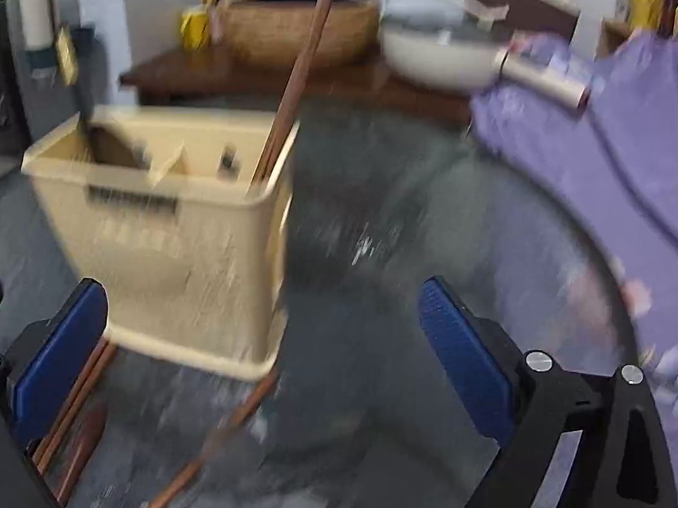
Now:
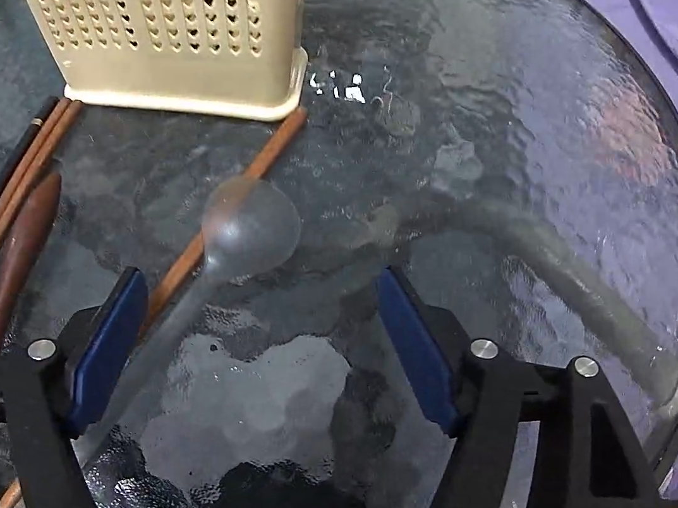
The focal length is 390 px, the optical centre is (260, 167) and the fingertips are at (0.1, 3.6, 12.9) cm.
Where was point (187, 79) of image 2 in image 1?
[193, 341]
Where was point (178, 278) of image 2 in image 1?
[181, 483]
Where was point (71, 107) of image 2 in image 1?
[109, 347]
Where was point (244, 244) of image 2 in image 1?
[227, 464]
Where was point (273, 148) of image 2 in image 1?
[250, 404]
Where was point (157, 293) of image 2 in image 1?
[170, 489]
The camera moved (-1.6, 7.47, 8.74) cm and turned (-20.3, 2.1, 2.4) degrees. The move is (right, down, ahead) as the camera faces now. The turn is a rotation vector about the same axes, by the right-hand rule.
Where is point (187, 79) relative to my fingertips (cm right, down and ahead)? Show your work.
Same point in image 1: (193, 341)
Lens distortion: too large to triangulate
Estimated depth: about 17.8 cm
Right of the camera = (x - centre x) * depth / focal length = (187 - 260) * 17.8 / 390 = -3.3 cm
Down from the camera = (y - centre y) * depth / focal length = (79 - 167) * 17.8 / 390 = -4.0 cm
Offset = (right, down, depth) - fingertips = (-3.3, -4.0, 17.8) - (0.1, 3.6, 12.9) = (-3.4, -7.6, 4.9) cm
Between the fingers? no
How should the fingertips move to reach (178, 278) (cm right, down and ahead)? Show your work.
Same point in image 1: (181, 483)
Lens distortion: too large to triangulate
Estimated depth: about 13.1 cm
Right of the camera: about -2.9 cm
Down from the camera: about 3.9 cm
Offset = (right, down, depth) - fingertips = (-2.9, 3.9, 13.1) - (0.1, 3.6, 12.9) = (-3.0, 0.3, 0.2) cm
Between the fingers? maybe
